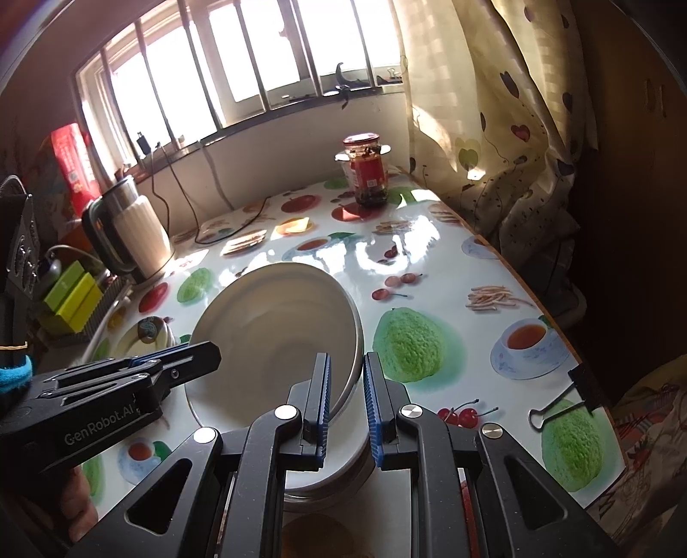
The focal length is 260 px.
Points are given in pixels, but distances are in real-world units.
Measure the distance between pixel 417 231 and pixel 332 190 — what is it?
0.930ft

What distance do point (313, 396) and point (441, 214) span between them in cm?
40.2

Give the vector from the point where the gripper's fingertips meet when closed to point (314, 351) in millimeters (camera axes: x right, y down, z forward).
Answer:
(-18, -1, 25)

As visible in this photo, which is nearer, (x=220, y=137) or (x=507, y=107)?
(x=507, y=107)

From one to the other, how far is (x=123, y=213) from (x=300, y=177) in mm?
458

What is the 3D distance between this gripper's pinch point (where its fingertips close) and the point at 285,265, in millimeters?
70

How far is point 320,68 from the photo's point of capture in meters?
0.529

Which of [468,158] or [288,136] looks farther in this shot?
[288,136]

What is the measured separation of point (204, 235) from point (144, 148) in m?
0.378

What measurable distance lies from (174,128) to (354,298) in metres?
0.696

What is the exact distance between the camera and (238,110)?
0.572 m

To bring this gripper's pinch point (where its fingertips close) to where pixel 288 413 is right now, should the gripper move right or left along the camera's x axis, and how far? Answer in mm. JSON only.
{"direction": "left", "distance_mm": 18}

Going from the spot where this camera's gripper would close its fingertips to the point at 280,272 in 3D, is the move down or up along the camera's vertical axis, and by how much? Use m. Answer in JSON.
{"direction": "up", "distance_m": 0.048}

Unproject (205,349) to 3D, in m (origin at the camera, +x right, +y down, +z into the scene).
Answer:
(-0.080, 0.034, 0.136)

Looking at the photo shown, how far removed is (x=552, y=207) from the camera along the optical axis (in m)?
0.408

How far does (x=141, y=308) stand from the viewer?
0.416 metres

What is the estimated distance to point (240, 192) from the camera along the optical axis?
0.661m

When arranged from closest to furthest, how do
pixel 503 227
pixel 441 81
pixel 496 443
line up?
pixel 496 443 → pixel 441 81 → pixel 503 227

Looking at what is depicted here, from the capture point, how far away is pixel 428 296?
29.3 cm

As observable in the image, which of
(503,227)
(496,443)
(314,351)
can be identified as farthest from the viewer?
(503,227)

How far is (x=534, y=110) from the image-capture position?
12.42 inches

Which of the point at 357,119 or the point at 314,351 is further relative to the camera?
the point at 357,119

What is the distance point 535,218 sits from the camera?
0.436m

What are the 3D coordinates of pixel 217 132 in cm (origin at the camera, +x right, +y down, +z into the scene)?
(-33.3, -41.9, 54.8)

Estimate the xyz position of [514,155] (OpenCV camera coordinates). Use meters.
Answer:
(0.383, -0.306, 0.442)

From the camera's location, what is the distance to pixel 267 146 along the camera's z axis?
0.595 meters

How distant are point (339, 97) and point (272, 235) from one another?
40.6 centimetres
